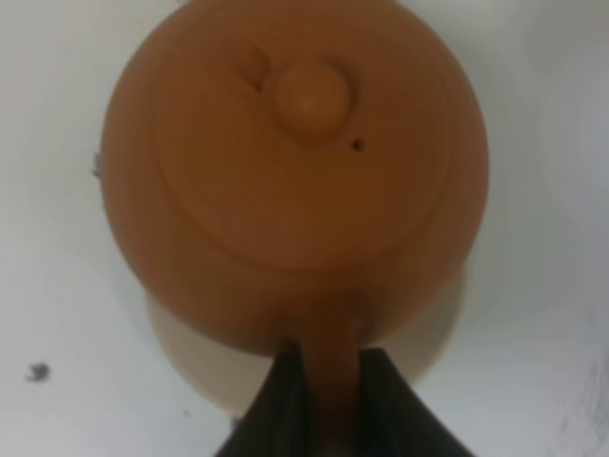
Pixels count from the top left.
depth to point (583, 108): 23 cm
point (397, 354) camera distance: 20 cm
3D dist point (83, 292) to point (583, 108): 20 cm
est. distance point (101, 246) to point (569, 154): 18 cm
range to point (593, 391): 21 cm
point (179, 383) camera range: 21 cm
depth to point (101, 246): 21 cm
